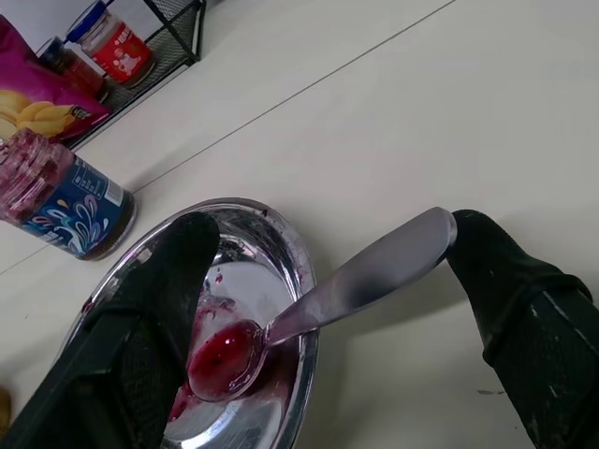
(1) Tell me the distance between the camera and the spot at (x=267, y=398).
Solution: 13.2 centimeters
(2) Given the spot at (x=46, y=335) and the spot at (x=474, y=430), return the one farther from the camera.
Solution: the spot at (x=46, y=335)
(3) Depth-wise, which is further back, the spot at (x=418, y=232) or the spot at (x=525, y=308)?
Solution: the spot at (x=418, y=232)
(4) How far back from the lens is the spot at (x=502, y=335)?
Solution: 7.2 centimeters
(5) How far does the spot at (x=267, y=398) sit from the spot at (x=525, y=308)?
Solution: 9.6 centimeters
